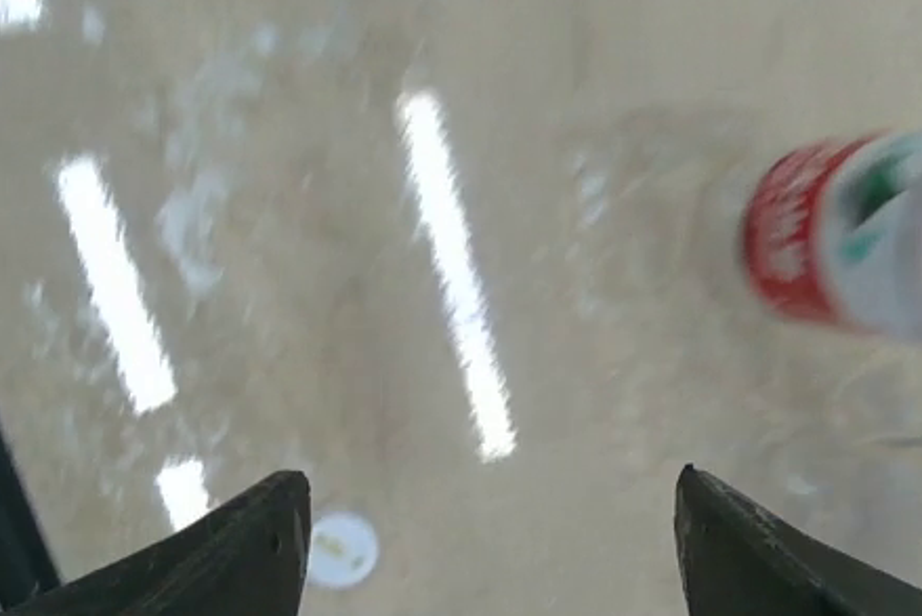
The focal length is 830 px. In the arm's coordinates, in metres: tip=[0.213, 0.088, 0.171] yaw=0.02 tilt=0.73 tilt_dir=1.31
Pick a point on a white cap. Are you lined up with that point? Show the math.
White cap: at (337, 549)
Where the gripper would land, going straight down: (384, 358)
Error right in the image ≈ -0.020 m
Error up in the image ≈ -0.070 m
Image right, in the arm's axes = (cos(yaw), sin(yaw)) = (cos(0.02), sin(0.02)) = (1.000, 0.020)
Image up, in the arm's axes = (-sin(yaw), cos(yaw)) = (-0.020, 1.000)
Move = error right · image right + error up · image up = -0.020 · (1.000, 0.020) + (-0.070) · (-0.020, 1.000) = (-0.019, -0.070) m
Goal = tip + move = (0.213, 0.088) + (-0.019, -0.070) = (0.194, 0.018) m
Distance to move = √((-0.019)² + (-0.070)²) = 0.073 m
Lined up (within 0.02 m)? 0.073 ≥ 0.02, so no
